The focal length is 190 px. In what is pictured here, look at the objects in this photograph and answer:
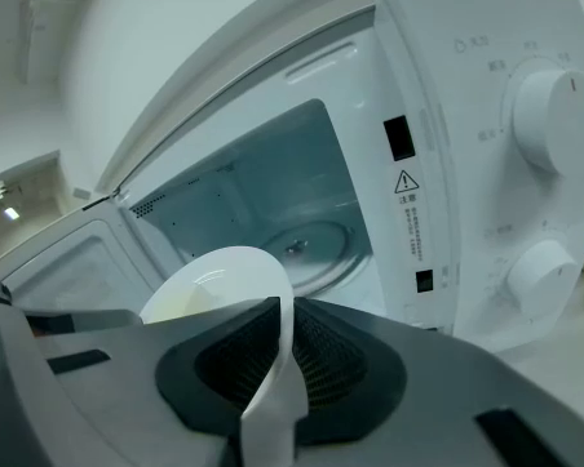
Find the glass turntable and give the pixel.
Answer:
(306, 245)

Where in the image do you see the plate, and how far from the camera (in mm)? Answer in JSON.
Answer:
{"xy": [215, 285], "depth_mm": 161}

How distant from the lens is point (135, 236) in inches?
9.13

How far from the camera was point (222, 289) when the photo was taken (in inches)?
6.22

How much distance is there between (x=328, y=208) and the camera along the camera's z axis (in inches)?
15.94

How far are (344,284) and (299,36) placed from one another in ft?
0.720

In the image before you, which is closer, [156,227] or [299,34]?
[299,34]

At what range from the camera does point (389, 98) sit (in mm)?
77

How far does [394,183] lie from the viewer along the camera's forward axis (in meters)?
0.100

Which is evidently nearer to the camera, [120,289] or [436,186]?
[436,186]

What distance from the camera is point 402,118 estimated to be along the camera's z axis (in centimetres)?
8.0

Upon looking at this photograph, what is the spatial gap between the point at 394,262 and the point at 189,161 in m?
0.173

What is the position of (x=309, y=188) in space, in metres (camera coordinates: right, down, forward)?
(0.038, -0.095, 0.410)

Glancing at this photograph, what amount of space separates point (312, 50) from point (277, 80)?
2.5 centimetres

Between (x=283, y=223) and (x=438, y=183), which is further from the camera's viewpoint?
(x=283, y=223)

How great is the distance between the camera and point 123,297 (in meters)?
0.219

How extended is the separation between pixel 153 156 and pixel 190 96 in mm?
80

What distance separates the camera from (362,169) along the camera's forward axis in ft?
0.336

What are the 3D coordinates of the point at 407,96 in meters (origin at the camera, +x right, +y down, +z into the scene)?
(0.055, -0.062, 0.069)
